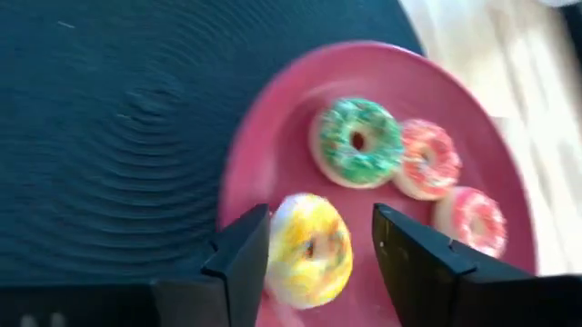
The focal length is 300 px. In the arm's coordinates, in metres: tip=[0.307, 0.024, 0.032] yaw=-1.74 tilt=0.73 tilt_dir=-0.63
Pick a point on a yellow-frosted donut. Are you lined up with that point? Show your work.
Yellow-frosted donut: pixel (310, 245)
Spot straight below the gripper: (324, 214)
Gap right in the image ≈ -0.006 m
Gap up in the image ≈ -0.011 m
Image right, in the arm's axes = (cos(yaw), sin(yaw)) = (cos(-1.74), sin(-1.74)) = (-0.168, -0.986)
Image up, in the arm's axes = (-sin(yaw), cos(yaw)) = (0.986, -0.168)
Move = gap right * image right + gap up * image up = -0.006 * (-0.168, -0.986) + (-0.011) * (0.986, -0.168) = (-0.010, 0.008) m
New position = tip + move = (0.307, 0.024) + (-0.010, 0.008) = (0.297, 0.032) m
Length of the move = sqrt((-0.010)^2 + 0.008^2) = 0.013 m
Lined up (within 0.02 m)? 0.013 < 0.02, so yes
